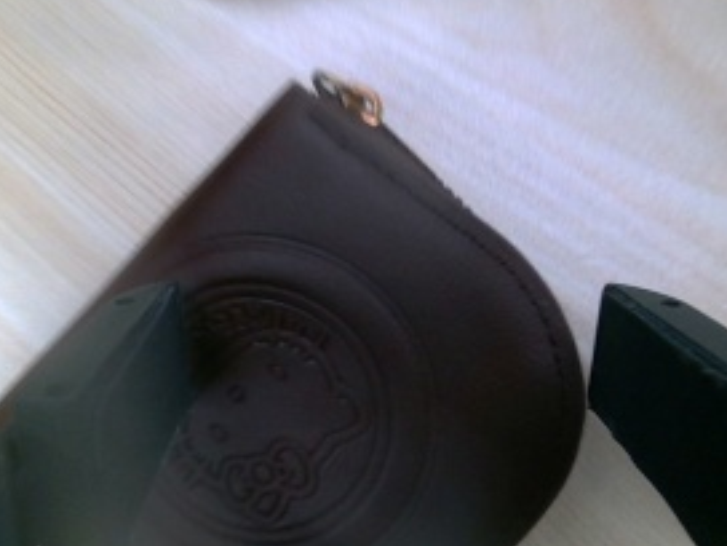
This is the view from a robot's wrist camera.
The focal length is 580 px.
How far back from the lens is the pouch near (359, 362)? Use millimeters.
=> Roughly 100 mm from the viewpoint.
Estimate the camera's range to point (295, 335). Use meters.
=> It's 0.101 m away.
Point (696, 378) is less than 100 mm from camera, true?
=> yes
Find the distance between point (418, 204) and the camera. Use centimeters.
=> Around 9.7 cm.
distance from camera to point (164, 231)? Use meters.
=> Approximately 0.106 m.
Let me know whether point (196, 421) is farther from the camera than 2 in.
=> yes
